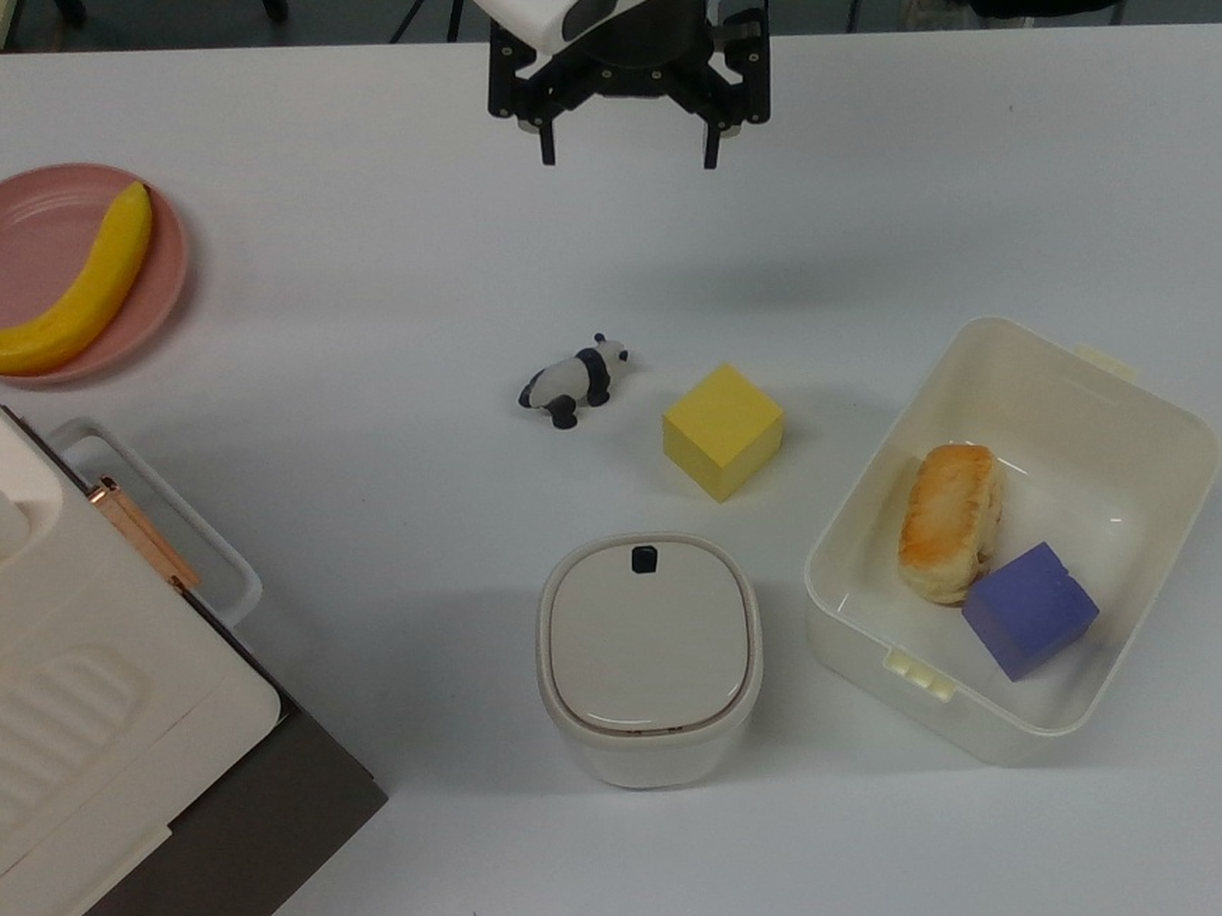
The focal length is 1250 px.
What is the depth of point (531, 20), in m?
0.514
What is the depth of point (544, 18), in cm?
51.3
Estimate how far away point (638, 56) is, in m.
0.595
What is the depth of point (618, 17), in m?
0.571
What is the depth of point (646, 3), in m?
0.564
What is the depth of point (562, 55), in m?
0.630
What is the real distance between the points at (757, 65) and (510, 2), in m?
0.164
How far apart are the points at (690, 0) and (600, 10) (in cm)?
6.2
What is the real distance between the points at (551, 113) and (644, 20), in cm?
11.2
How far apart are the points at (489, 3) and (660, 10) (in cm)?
8.5
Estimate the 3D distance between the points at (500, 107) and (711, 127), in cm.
11.5
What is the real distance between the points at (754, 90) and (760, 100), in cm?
0.9
